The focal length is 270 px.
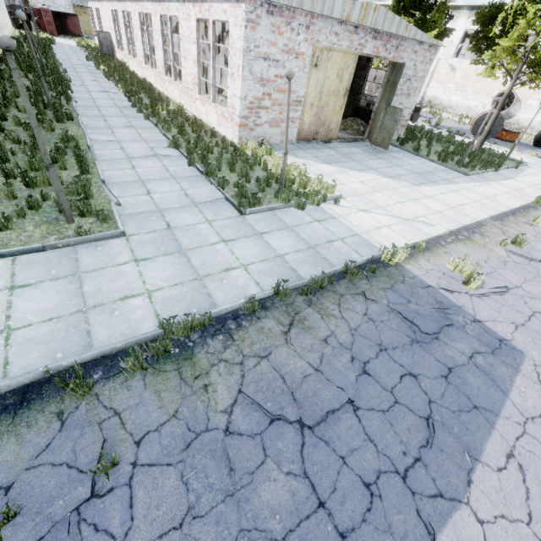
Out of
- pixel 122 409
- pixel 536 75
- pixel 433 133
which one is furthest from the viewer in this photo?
pixel 433 133

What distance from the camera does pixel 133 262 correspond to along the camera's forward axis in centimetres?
562

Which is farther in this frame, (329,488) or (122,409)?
(122,409)

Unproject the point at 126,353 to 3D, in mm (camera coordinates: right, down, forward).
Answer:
(-2169, 1253, 4070)

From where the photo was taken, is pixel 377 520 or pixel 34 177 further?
pixel 34 177

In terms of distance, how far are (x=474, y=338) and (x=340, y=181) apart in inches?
296

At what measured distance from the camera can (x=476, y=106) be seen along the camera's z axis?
1241 inches

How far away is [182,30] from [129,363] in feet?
59.7

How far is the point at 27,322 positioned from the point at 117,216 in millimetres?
3140

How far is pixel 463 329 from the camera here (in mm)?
5426

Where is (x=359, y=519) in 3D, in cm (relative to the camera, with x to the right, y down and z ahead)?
(98, 273, 297)

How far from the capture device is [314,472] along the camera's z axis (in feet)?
10.6

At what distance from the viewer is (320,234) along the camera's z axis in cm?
749

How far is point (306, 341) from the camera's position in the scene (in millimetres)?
4637

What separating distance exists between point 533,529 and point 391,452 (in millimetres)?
1622

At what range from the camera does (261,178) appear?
376 inches

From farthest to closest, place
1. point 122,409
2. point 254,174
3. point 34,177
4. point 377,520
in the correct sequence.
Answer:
point 254,174, point 34,177, point 122,409, point 377,520

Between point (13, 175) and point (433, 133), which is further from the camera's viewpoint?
point (433, 133)

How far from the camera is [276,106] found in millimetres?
12570

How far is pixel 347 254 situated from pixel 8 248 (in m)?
7.38

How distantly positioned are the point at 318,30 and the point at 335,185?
24.6 ft

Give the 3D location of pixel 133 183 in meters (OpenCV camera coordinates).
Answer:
(-4.21, -2.70, 8.34)

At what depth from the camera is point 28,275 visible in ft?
16.3
